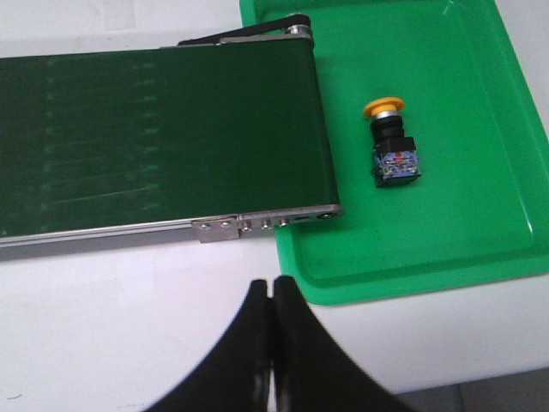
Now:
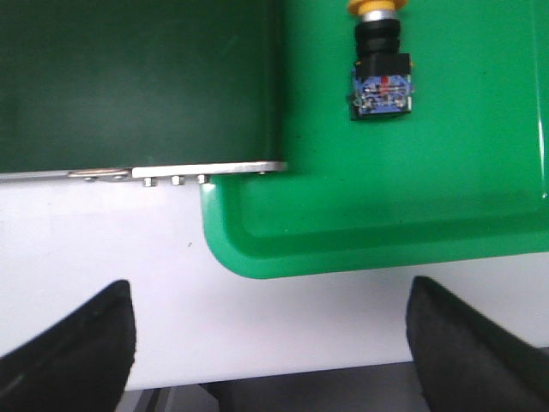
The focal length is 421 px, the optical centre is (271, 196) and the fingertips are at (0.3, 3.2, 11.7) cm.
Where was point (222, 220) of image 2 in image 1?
[294, 263]
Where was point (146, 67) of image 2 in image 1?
[240, 145]
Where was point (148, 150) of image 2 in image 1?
[248, 201]
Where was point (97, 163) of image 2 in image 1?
[213, 212]
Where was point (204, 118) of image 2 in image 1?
[285, 177]
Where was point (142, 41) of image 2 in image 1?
[238, 131]
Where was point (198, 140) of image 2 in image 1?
[282, 193]
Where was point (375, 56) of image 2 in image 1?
[389, 139]
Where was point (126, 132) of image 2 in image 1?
[232, 190]
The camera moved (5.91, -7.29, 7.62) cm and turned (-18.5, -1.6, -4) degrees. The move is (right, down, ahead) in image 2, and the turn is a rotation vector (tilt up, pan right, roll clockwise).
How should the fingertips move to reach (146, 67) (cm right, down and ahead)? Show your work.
Same point in image 1: (240, 145)
Lens distortion: small
Corrected for the turn = (240, 145) rotated by (18.5, 1.6, 4) degrees = (258, -6)
Disparity in x = 258 - 146 = 112 px
Pixels from centre = 258 - 271 = -13 px
Depth = (focal length × move right - pixels from centre × move ahead) / disparity = (421 × 5.91 - (-13) × 7.62) / 112 = (2488.11 - (-99.06)) / 112 = 2587.17 / 112 = 23.1 cm
Right of the camera = (x - centre x) × depth / focal length = (146 - 271) × 23.1 / 421 = -6.9 cm
Down from the camera = (y - centre y) × depth / focal length = (67 - 196) × 23.1 / 421 = -7.1 cm
Offset = (right, down, depth) - fingertips = (-6.9, -7.1, 23.1) - (0.3, 3.2, 11.7) = (-7.2, -10.3, 11.4) cm
Between the fingers? no
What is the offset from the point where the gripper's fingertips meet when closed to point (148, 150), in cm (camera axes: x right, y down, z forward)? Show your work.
Same point in image 1: (248, 201)
Lens distortion: small
Corrected for the turn = (248, 201) rotated by (18.5, 1.6, 4) degrees = (264, 60)
Disparity in x = 264 - 148 = 116 px
Pixels from centre = 264 - 271 = -7 px
Depth = (focal length × move right - pixels from centre × move ahead) / disparity = (421 × 5.91 - (-7) × 7.62) / 116 = (2488.11 - (-53.34)) / 116 = 2541.45 / 116 = 21.9 cm
Right of the camera = (x - centre x) × depth / focal length = (148 - 271) × 21.9 / 421 = -6.4 cm
Down from the camera = (y - centre y) × depth / focal length = (150 - 196) × 21.9 / 421 = -2.4 cm
Offset = (right, down, depth) - fingertips = (-6.4, -2.4, 21.9) - (0.3, 3.2, 11.7) = (-6.7, -5.6, 10.2) cm
Between the fingers? no
